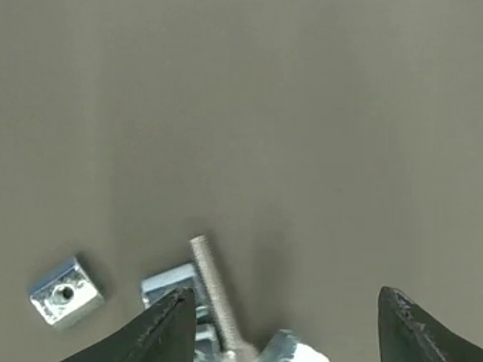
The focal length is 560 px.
Reading the picture like a line of English text, which of the silver screw near (240, 354) or the little square silver nut near (67, 294) would you reach first?
Answer:
the little square silver nut
For 'the gripper does not have the little square silver nut near (67, 294) on its ___ side' to be accurate in the camera view, which word goes in the blank, left or right?
Answer:
right
Taking image rows numbered from the top, is the row of the little square silver nut near (67, 294) minus the row of the silver screw near (240, 354) positive or negative?
Answer:
negative
